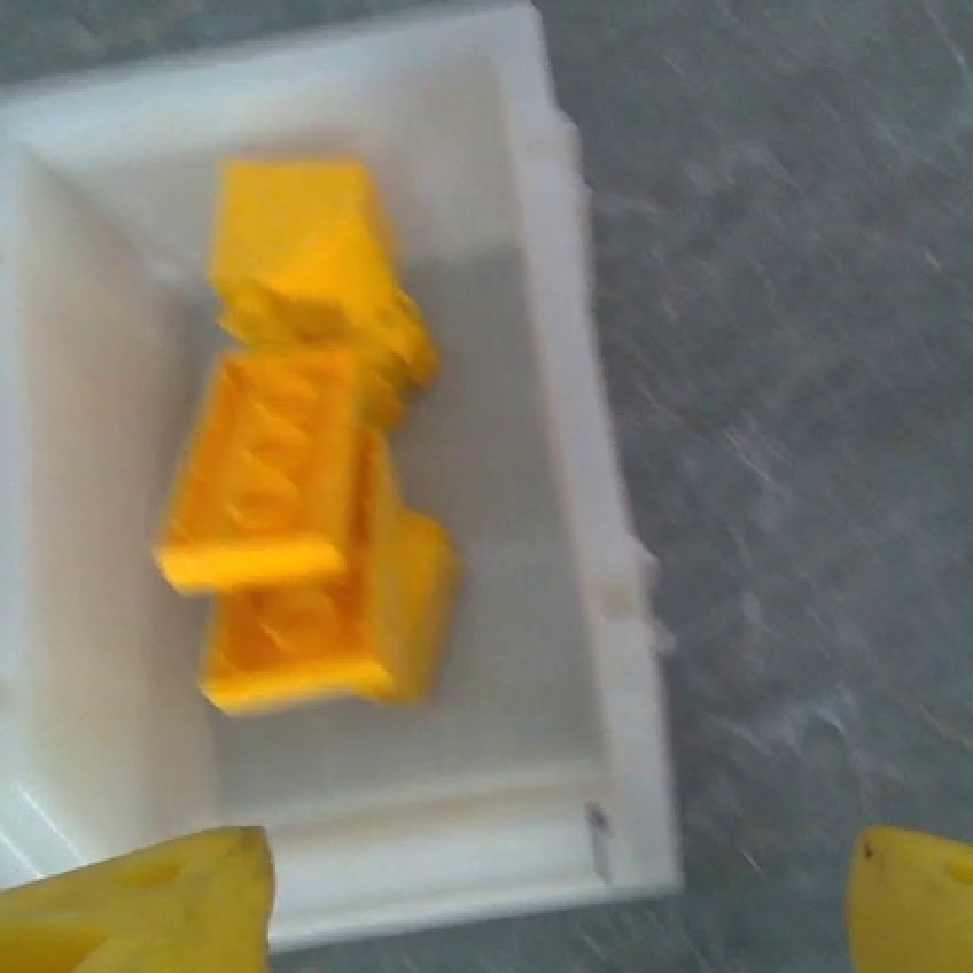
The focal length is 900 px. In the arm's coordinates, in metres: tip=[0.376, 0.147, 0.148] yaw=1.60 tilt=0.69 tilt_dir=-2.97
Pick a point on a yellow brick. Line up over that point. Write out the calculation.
Yellow brick: at (267, 478)
Spot straight below the gripper: (610, 812)
Offset right in the image ≈ -0.063 m
Offset up in the image ≈ 0.063 m
Image right, in the arm's axes = (cos(yaw), sin(yaw)) = (cos(1.60), sin(1.60)) = (-0.029, 1.000)
Image up, in the arm's axes = (-sin(yaw), cos(yaw)) = (-1.000, -0.029)
Move = offset right × image right + offset up × image up = -0.063 × (-0.029, 1.000) + 0.063 × (-1.000, -0.029) = (-0.061, -0.065) m
Target = tip + move = (0.376, 0.147) + (-0.061, -0.065) = (0.315, 0.082) m
Distance to move = √((-0.061)² + (-0.065)²) = 0.089 m
Already lined up (within 0.02 m)? 0.089 ≥ 0.02, so no
